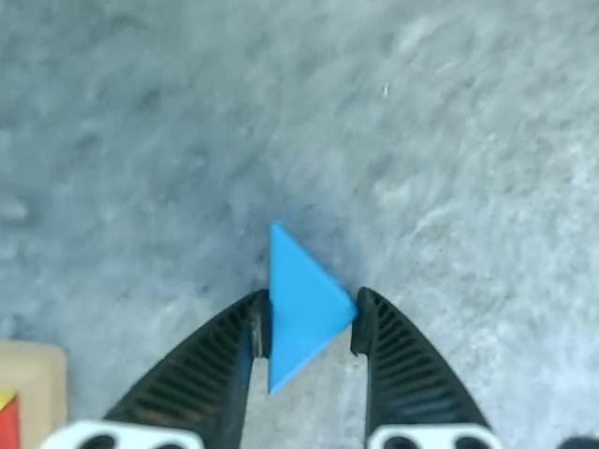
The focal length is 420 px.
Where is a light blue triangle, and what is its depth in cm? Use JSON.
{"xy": [301, 313], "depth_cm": 11.7}
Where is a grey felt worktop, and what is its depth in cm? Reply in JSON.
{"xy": [449, 140], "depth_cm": 13.1}
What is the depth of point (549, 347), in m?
0.142
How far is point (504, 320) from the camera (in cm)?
14.1
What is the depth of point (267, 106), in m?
0.130
